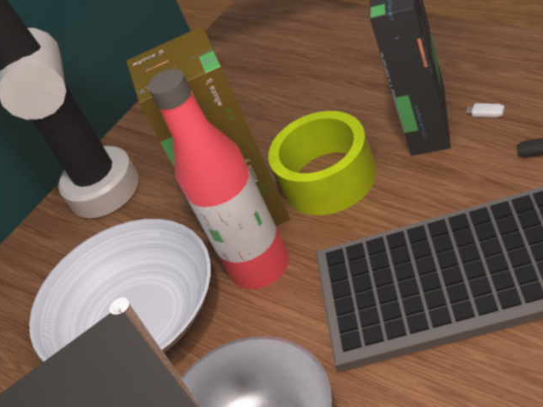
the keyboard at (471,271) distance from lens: 79.3 cm.
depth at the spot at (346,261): 84.8 cm.
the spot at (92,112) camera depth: 132.8 cm.
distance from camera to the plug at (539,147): 87.3 cm.
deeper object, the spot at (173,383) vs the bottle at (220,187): The bottle at (220,187).
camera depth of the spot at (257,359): 78.1 cm.
